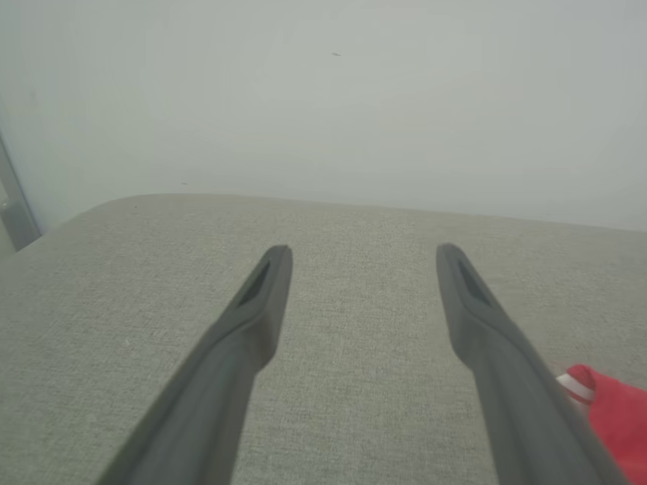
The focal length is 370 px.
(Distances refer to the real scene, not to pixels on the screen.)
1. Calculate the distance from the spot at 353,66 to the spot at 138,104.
0.366 metres.
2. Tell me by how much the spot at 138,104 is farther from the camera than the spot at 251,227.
0.231 metres.
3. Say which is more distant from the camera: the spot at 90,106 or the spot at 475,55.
The spot at 90,106.
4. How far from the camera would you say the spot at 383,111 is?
0.559 metres.
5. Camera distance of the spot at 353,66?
0.536 metres.
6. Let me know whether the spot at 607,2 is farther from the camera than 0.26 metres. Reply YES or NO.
YES.
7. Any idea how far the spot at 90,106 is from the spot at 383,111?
0.497 metres.
